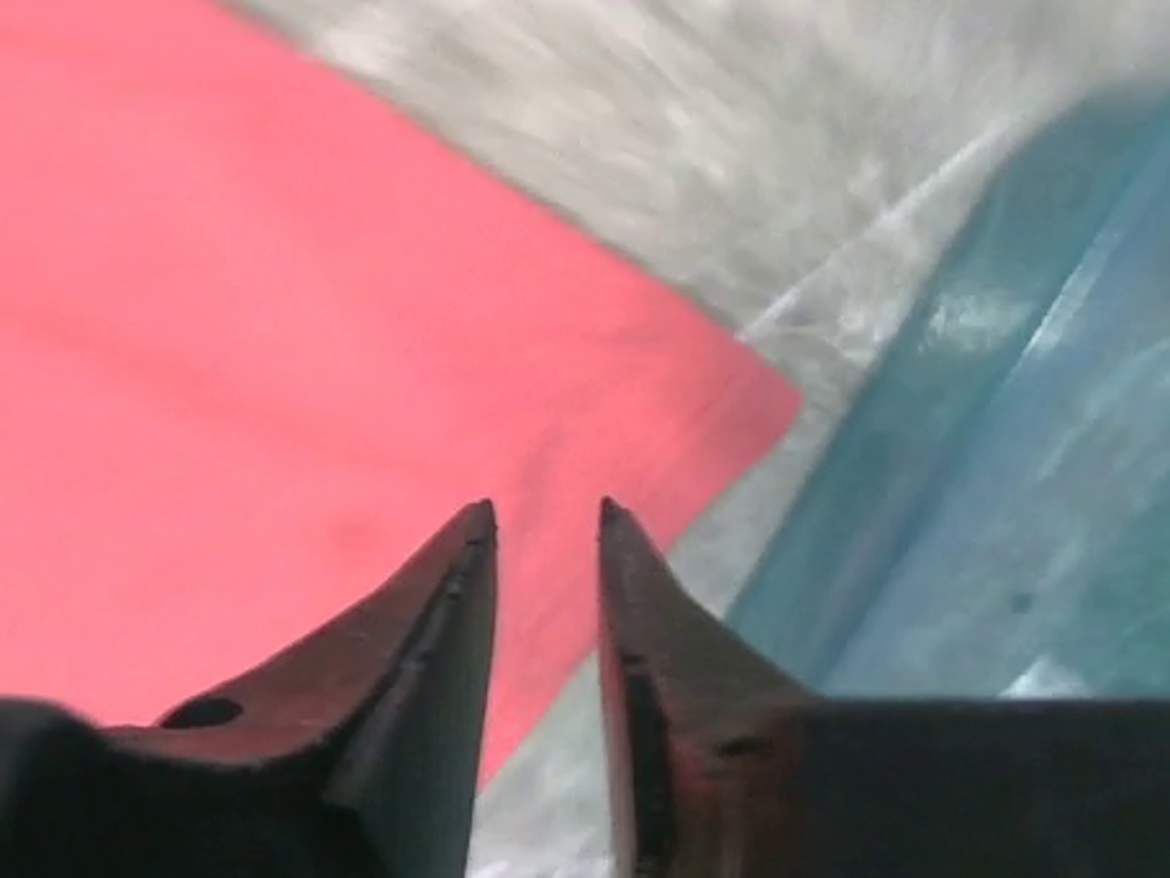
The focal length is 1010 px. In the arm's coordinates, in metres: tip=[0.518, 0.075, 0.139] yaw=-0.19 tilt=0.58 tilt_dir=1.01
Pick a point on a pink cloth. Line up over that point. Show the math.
Pink cloth: at (139, 337)
Where the gripper would land: (456, 324)
Error right in the image ≈ -0.076 m
Error up in the image ≈ 0.002 m
Image right, in the arm's axes = (cos(yaw), sin(yaw)) = (cos(-0.19), sin(-0.19)) = (0.982, -0.189)
Image up, in the arm's axes = (-sin(yaw), cos(yaw)) = (0.189, 0.982)
Move = error right × image right + error up × image up = -0.076 × (0.982, -0.189) + 0.002 × (0.189, 0.982) = (-0.074, 0.016) m
Target = tip + move = (0.518, 0.075) + (-0.074, 0.016) = (0.444, 0.091) m
Distance to move = √((-0.074)² + 0.016²) = 0.076 m
Lined up before moving (within 0.02 m)? 0.076 ≥ 0.02, so no
